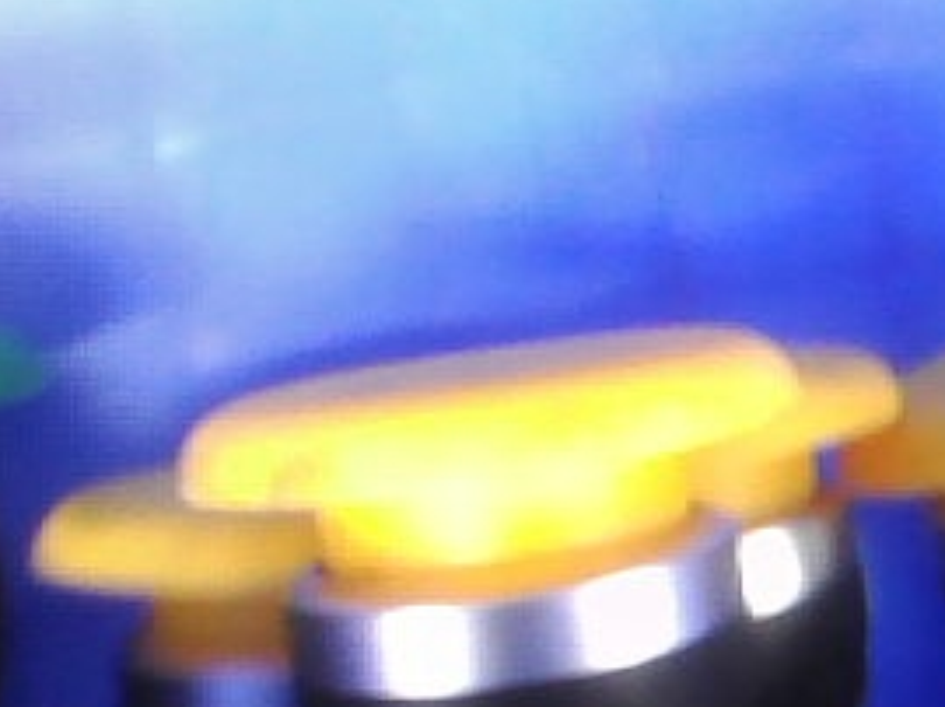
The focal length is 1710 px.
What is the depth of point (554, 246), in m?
0.156
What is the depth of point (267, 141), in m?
0.154
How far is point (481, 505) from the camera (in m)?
0.101
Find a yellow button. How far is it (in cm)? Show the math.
Location: (537, 449)
Opposite edges: (189, 496), (762, 425)
Size in pixels = √((762 − 189)² + (496 − 425)²) = 577 px
Actual size ≈ 3.5 cm
Distance = focal length × actual size / size in pixels = 1710 × 3.5 / 577 = 10.4 cm
